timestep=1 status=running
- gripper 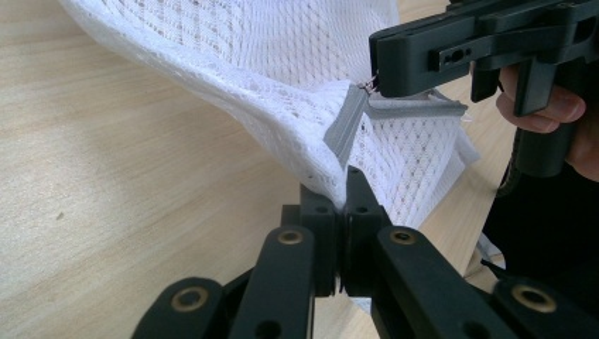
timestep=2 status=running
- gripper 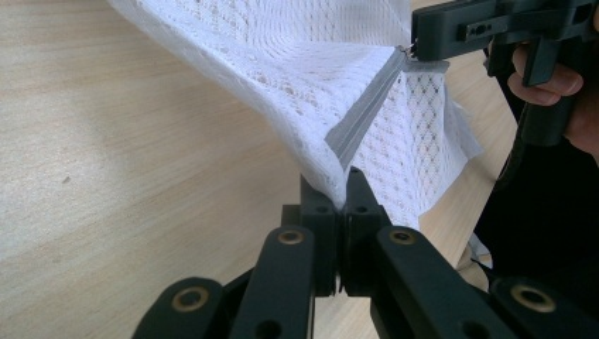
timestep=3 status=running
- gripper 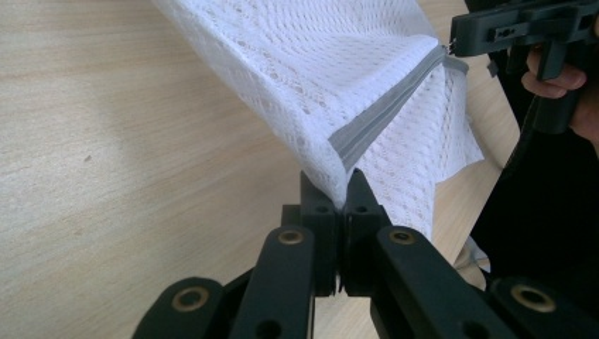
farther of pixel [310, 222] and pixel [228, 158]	pixel [228, 158]
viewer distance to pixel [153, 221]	11.2 centimeters
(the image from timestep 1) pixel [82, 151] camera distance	10.7 centimeters
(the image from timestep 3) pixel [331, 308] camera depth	15.7 centimeters
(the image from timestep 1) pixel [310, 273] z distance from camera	6.0 centimeters
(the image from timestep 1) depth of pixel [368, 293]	8.1 centimeters
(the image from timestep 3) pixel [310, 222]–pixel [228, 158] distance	7.1 centimeters
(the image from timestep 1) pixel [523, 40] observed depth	11.9 centimeters
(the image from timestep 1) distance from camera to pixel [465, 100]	36.5 centimeters
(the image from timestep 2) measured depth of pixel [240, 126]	14.8 centimeters
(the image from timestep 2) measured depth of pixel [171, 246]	11.4 centimeters
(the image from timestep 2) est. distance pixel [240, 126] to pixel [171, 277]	7.3 centimeters
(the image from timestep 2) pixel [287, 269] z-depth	6.1 centimeters
